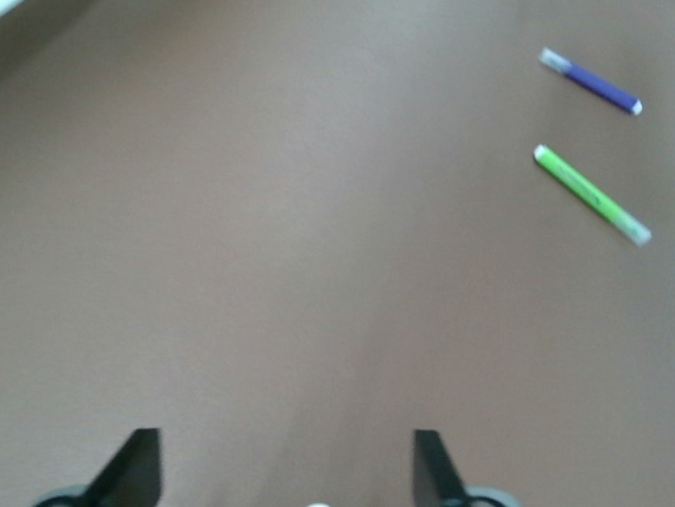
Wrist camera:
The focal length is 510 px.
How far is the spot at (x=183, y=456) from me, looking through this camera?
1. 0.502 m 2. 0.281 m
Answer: 2.
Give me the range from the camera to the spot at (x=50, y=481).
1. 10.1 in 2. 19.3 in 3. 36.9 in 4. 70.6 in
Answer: 1.
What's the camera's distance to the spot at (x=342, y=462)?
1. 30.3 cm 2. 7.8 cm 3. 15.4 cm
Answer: 1.
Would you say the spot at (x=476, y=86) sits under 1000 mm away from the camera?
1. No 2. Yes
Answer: 2.
